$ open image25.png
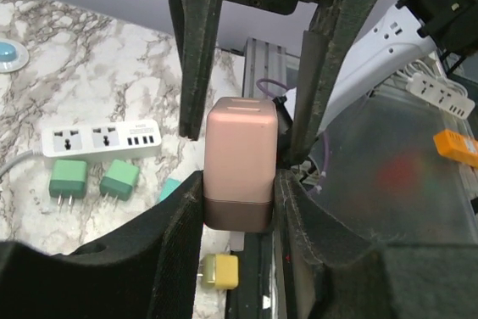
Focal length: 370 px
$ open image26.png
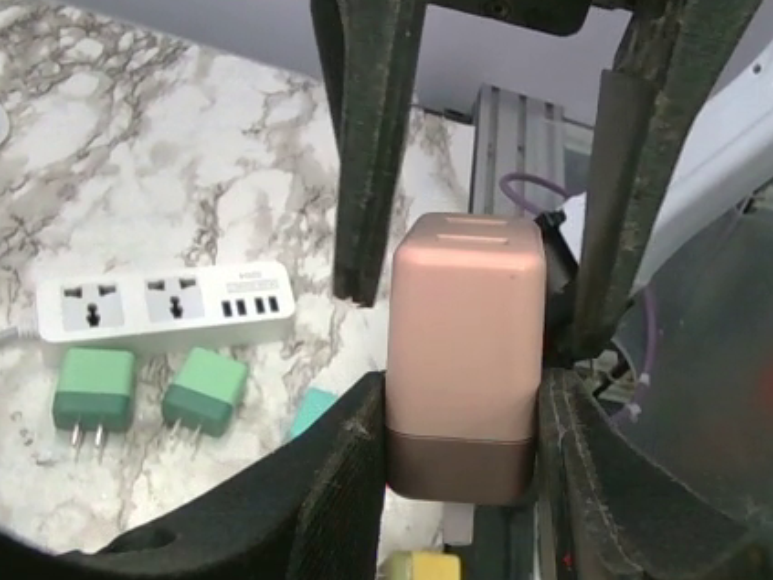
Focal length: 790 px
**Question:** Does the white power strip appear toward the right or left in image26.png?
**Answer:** left

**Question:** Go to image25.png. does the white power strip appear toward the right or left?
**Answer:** left

